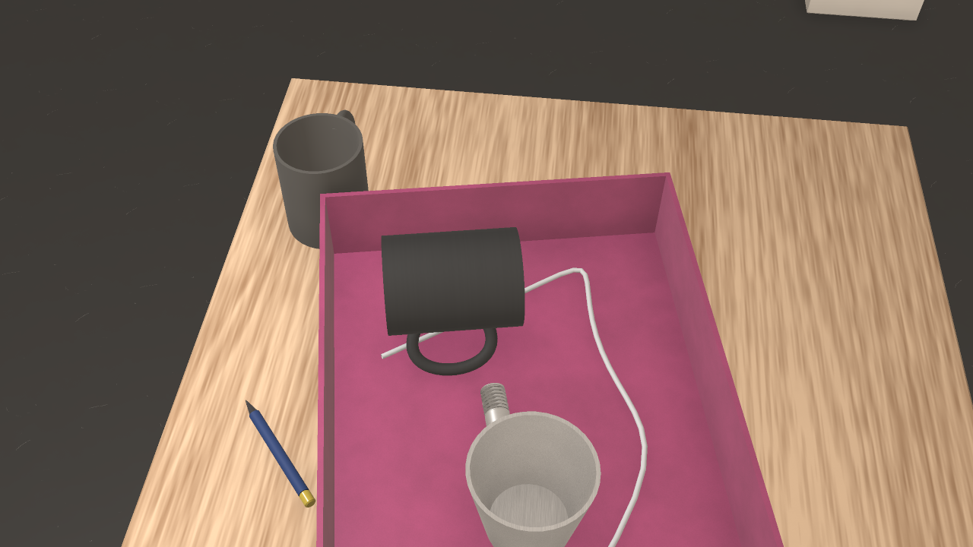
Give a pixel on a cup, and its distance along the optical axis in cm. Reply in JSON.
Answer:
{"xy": [532, 479], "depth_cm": 75.8}

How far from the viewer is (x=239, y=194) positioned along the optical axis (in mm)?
1802

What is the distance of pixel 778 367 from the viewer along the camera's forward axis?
2.760ft

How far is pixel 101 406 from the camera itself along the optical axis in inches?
59.66

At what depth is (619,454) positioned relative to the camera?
783mm

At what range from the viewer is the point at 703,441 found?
31.18 inches

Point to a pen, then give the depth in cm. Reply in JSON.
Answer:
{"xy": [280, 456], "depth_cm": 77.3}

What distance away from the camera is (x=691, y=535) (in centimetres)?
74.1

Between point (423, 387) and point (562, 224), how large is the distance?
0.202m

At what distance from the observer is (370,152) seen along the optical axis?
1.003 metres

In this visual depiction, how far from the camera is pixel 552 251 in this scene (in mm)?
917

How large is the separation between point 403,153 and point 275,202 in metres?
0.135

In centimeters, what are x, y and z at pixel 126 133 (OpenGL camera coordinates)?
(-67.1, 26.1, -190.2)

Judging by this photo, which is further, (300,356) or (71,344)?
(71,344)

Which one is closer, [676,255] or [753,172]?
[676,255]

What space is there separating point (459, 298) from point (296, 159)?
0.237m

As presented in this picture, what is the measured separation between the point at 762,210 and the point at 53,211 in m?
1.298

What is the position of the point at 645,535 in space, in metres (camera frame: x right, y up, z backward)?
(0.116, -0.190, -0.741)

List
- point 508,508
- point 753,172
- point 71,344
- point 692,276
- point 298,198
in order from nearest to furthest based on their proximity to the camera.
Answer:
point 508,508
point 692,276
point 298,198
point 753,172
point 71,344
